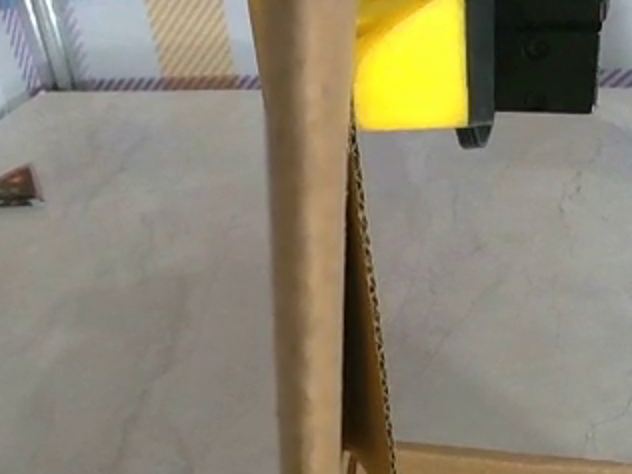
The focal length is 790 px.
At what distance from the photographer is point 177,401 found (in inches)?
14.65

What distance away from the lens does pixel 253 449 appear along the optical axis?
0.339 m

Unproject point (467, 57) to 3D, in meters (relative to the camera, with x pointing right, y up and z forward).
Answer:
(0.033, 0.039, 0.173)

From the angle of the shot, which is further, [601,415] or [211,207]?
[211,207]

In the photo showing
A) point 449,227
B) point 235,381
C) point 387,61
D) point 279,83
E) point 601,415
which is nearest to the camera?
point 279,83

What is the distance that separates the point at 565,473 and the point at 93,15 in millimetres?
764

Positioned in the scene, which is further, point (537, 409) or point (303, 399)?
point (537, 409)

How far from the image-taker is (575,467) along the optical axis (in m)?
0.220

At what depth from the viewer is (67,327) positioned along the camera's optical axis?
0.439 meters

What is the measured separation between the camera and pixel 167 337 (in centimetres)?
42.0

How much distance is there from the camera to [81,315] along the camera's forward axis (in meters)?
0.447

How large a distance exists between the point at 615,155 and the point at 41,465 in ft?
1.355

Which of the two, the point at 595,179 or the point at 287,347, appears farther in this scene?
the point at 595,179

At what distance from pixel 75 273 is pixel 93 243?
1.46 inches

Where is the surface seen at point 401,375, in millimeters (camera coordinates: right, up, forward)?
(40, -65, 369)

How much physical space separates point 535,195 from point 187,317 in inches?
9.24

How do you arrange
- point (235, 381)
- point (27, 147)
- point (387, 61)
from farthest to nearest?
point (27, 147)
point (235, 381)
point (387, 61)

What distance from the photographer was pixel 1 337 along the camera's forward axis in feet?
1.432

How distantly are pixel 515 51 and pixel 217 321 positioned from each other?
0.823ft

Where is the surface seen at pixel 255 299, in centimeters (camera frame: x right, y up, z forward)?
(-3.4, -3.5, 44.1)

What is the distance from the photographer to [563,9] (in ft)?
0.703

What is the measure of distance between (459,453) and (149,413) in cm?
19.0

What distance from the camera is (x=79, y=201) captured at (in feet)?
1.898
